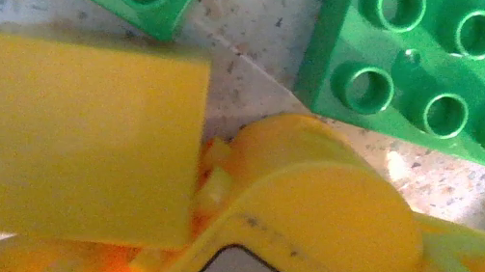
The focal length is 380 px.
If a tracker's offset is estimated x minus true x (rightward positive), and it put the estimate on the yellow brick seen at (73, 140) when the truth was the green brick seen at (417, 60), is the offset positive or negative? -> negative
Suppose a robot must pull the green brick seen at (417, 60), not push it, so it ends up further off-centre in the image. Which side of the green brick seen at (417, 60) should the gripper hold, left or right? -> right
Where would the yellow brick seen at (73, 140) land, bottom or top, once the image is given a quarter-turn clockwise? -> top
